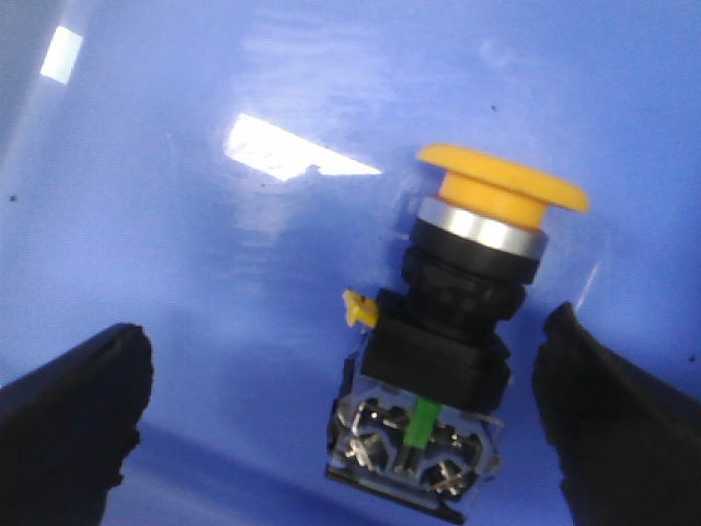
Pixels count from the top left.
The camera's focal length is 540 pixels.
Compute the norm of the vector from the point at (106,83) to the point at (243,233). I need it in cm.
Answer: approx. 5.2 centimeters
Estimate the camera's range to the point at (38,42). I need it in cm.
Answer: approx. 13.6 centimeters
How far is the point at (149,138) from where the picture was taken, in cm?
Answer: approx. 14.1 centimeters
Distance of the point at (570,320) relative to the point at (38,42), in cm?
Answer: approx. 14.0 centimeters
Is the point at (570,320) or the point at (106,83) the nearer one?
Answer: the point at (570,320)
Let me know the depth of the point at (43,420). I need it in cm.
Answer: approx. 7.0 centimeters
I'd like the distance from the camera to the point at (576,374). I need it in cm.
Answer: approx. 9.1 centimeters
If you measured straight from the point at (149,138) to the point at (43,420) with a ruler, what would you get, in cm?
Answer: approx. 8.8 centimeters
